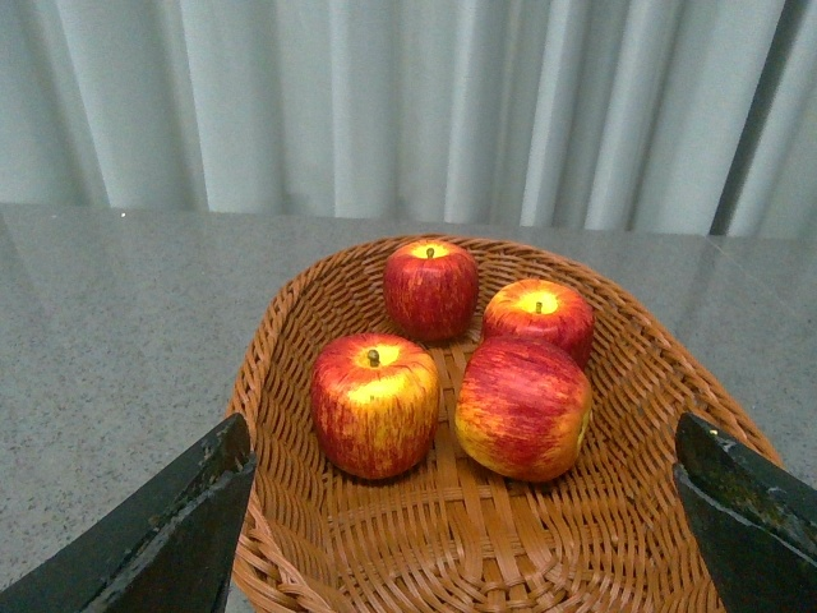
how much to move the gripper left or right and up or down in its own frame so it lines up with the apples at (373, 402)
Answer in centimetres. 2.5 cm to the left, 8.4 cm down
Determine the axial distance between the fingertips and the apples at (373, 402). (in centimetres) Approx. 10.6 cm
